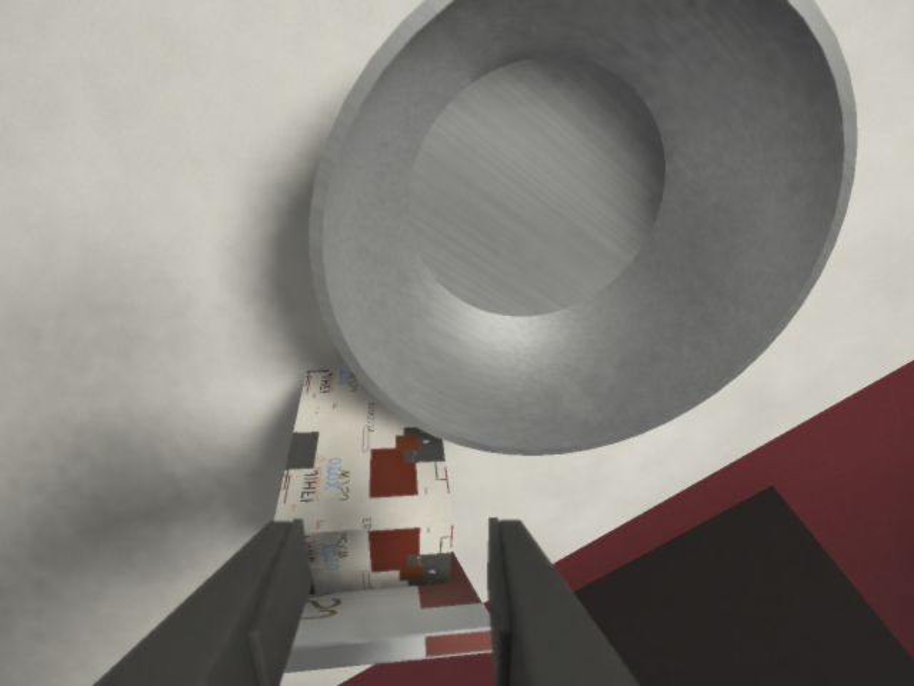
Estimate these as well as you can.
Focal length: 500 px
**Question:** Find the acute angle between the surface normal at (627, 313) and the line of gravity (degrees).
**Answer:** 53°

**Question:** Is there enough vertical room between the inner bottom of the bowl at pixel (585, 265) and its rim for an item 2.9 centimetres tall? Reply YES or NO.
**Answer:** YES

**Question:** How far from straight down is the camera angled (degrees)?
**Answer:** 34°

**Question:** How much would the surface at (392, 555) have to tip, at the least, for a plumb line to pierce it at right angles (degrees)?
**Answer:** 0°

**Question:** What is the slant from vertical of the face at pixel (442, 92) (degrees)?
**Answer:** 42°

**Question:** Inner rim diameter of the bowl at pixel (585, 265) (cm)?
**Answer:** 13.1 centimetres

